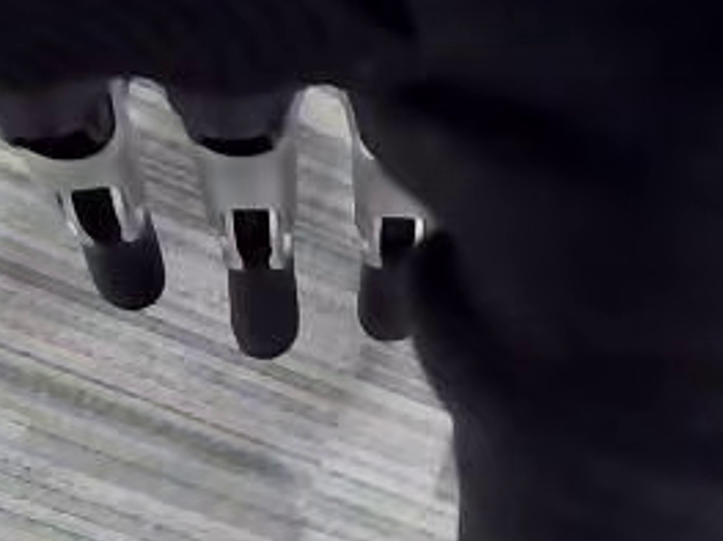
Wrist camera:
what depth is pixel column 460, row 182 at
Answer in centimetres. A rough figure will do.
7 centimetres
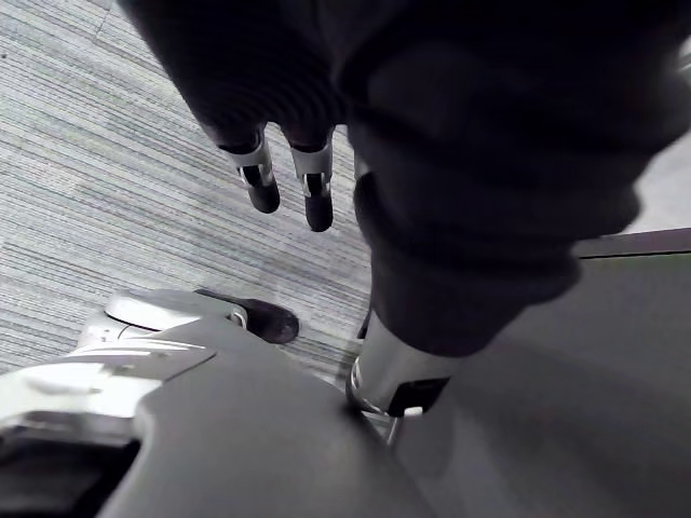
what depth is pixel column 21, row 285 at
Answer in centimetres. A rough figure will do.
49 centimetres
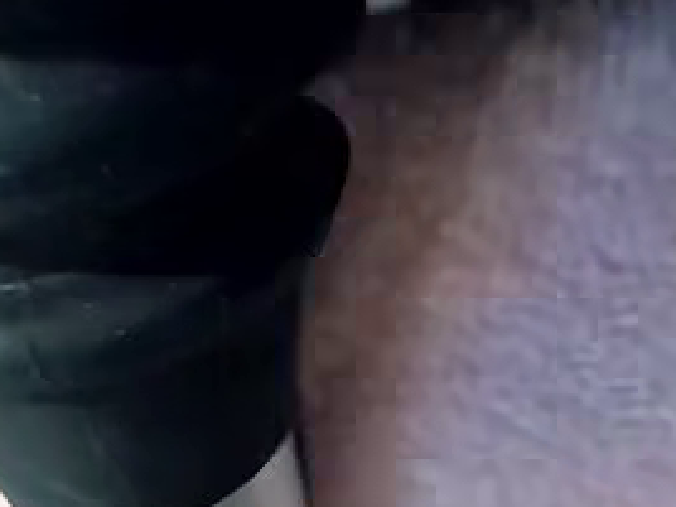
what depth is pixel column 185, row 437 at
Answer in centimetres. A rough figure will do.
7 centimetres
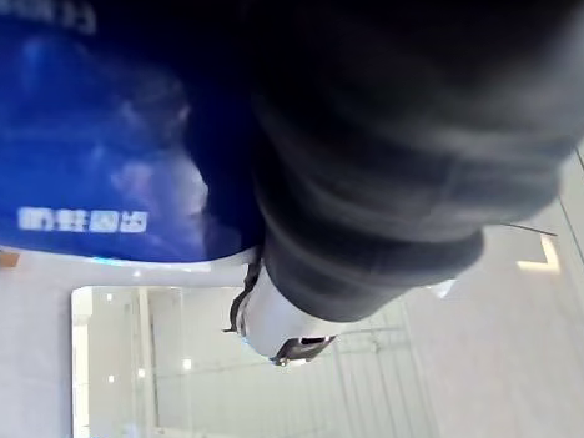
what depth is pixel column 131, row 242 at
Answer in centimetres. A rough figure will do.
8 centimetres
